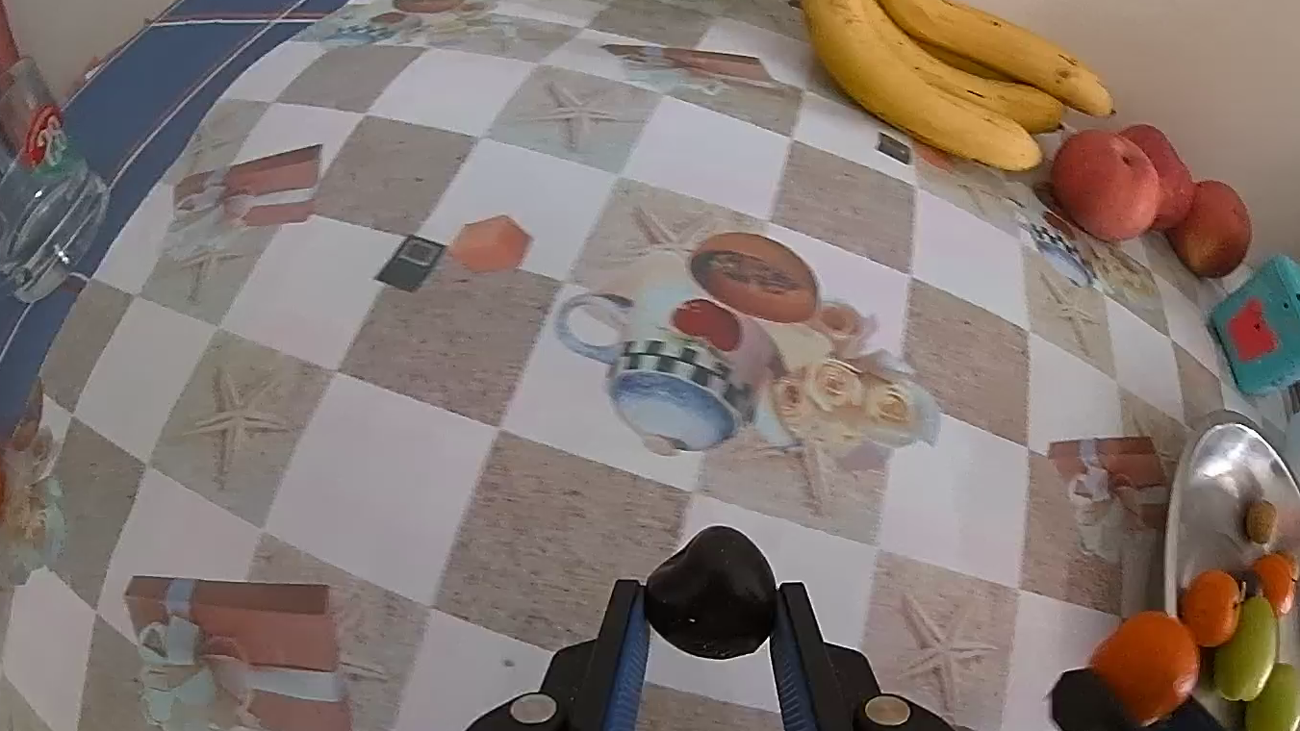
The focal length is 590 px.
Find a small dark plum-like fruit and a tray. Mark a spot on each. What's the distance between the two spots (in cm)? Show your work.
Small dark plum-like fruit: pixel (710, 599), depth: about 10.8 cm
Tray: pixel (1202, 530), depth: about 23.7 cm
Offset across the image: about 27.5 cm
Depth offset = 23.7 - 10.8 = 12.9 cm
Distance = sqrt(offset across the image^2 + depth offset^2) = sqrt(27.5^2 + 12.9^2) = 30.4 cm
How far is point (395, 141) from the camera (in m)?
0.22
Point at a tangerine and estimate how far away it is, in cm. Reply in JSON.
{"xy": [1149, 661], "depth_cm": 11.5}
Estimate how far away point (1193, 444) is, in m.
0.21
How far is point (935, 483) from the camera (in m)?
0.21
